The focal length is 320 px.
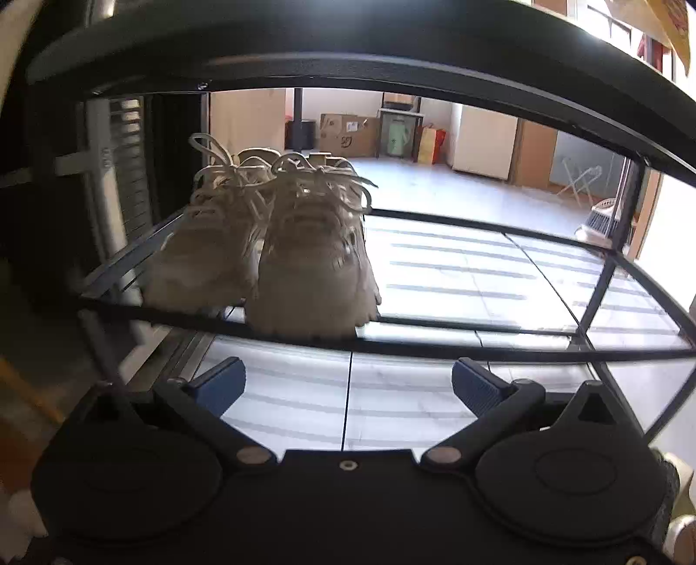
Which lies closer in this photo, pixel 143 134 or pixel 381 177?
pixel 143 134

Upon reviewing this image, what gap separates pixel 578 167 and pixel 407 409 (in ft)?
8.650

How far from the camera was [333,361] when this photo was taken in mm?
584

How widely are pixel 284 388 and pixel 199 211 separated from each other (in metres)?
0.357

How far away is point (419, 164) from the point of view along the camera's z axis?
2411 millimetres

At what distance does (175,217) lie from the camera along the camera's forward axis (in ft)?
1.460

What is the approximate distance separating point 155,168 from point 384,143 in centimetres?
244.9

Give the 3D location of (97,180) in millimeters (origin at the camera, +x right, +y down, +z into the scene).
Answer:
(-321, -138, 305)

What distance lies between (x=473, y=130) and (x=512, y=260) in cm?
159.8

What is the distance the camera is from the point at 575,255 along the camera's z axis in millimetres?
1169

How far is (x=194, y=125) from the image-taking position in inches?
17.52

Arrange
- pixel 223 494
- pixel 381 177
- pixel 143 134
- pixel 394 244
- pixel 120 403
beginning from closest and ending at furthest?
pixel 223 494, pixel 120 403, pixel 143 134, pixel 394 244, pixel 381 177

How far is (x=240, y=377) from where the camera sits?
0.393ft

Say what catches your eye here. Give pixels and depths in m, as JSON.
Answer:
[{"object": "white cabinet", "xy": [483, 148], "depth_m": 2.200}, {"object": "broom", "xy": [598, 222], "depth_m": 1.106}]

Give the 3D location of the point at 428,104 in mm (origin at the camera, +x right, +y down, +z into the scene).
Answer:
(688, -1620, 2475)

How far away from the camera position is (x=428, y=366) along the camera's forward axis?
1.913ft

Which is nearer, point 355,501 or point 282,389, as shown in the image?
point 355,501

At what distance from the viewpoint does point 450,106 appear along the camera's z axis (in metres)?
2.419
